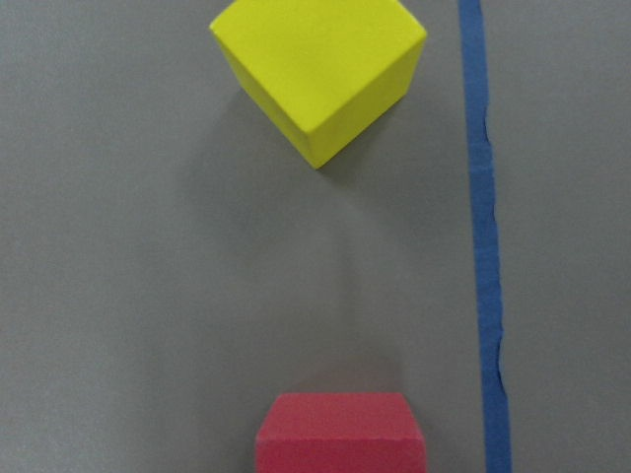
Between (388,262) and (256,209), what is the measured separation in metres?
0.060

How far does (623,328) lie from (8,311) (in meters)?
0.257

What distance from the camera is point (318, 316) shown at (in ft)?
0.623

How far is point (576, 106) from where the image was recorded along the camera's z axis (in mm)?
190

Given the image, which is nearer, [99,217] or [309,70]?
[309,70]

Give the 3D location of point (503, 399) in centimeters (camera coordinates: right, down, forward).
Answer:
(7.5, 6.5, 18.4)

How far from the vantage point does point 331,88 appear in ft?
0.472

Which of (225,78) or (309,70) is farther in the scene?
(225,78)

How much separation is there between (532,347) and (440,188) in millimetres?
74

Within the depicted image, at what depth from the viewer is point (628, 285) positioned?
0.604 ft

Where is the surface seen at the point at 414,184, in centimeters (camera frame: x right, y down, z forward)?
(4.1, -2.3, 19.2)

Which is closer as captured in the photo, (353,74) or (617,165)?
(353,74)

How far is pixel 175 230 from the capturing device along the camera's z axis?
7.71 inches

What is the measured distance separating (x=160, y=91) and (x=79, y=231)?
0.070 metres

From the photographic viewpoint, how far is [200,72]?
200 mm

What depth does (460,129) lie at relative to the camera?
192 millimetres

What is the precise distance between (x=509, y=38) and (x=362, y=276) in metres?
0.119

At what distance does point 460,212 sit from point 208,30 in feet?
0.443

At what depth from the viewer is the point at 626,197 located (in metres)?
0.187

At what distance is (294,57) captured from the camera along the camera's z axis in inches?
5.71

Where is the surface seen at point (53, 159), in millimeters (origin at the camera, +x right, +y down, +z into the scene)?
(-115, -35, 201)
